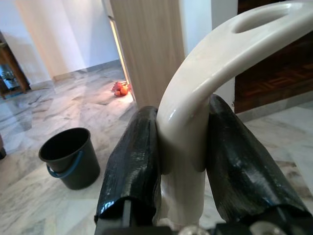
> Pixel (121,225) and the white grip at (195,98): which is further from the camera?
pixel (121,225)
> Let me check the distance from the white grip at (195,98) to pixel (173,128). Report lengths in cm. Digits only.
1.3
> Next: pixel (179,113) or pixel (205,16), which is closer to the camera?
pixel (179,113)
